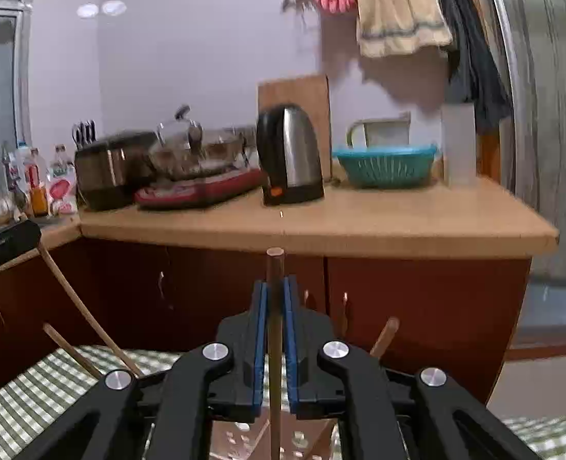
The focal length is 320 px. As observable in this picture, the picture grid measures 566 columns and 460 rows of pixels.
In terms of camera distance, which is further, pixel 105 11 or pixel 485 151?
pixel 105 11

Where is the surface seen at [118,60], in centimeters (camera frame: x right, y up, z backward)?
(-81.4, 82.9, -123.6)

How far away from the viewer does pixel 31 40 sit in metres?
0.896

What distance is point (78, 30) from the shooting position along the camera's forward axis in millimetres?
1124

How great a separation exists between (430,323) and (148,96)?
1.358m

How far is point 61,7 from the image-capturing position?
988 millimetres

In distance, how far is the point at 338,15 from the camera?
86.0cm

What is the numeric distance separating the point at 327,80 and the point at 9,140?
4.716 ft

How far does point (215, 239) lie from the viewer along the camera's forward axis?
58.9 cm

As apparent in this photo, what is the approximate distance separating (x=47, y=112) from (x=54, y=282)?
2.980 ft

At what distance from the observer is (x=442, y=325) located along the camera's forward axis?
49.4cm

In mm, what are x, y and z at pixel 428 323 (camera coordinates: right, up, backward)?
(258, -168, -502)

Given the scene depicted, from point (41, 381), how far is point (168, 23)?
53.67 inches

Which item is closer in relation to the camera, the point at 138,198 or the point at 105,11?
the point at 138,198

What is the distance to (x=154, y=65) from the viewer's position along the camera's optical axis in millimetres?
1171

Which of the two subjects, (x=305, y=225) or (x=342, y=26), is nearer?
(x=305, y=225)

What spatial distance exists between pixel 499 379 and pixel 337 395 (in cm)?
145.5

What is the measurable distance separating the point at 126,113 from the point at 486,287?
5.029 feet

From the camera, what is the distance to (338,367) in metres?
0.071

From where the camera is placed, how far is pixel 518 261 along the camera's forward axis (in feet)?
1.346

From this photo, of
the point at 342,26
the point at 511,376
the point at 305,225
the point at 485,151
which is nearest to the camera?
the point at 305,225

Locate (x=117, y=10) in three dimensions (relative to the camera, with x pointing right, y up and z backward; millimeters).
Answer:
(-849, 1117, -1155)

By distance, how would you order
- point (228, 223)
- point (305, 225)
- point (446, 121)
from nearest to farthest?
1. point (305, 225)
2. point (228, 223)
3. point (446, 121)
